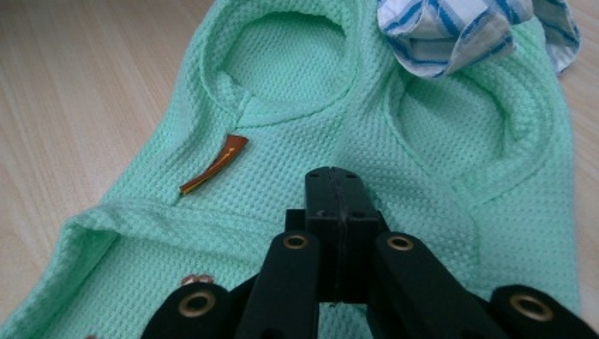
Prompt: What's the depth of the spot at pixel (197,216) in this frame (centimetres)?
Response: approx. 11.6 cm

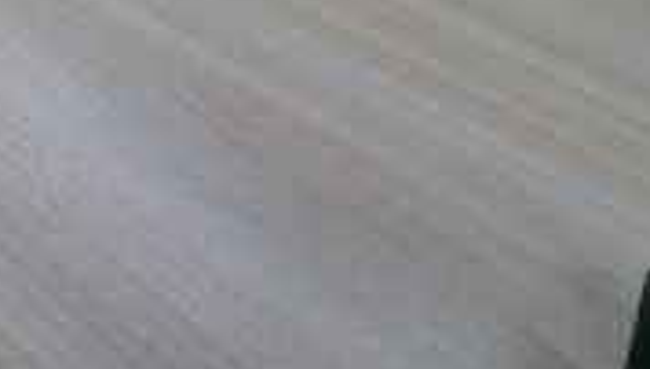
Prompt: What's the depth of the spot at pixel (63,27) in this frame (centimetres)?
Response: approx. 12.2 cm

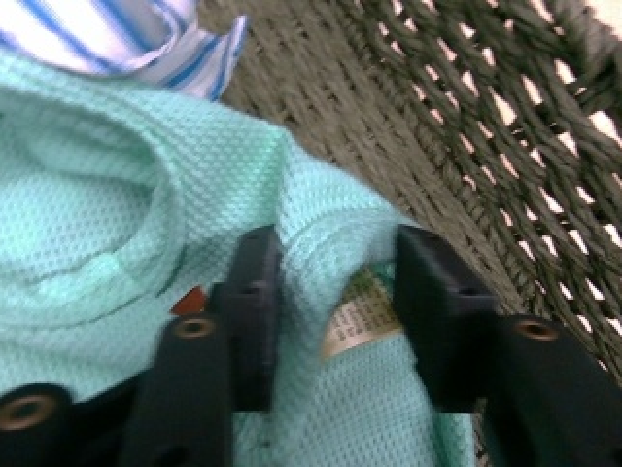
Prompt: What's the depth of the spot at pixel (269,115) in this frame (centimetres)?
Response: approx. 13.7 cm

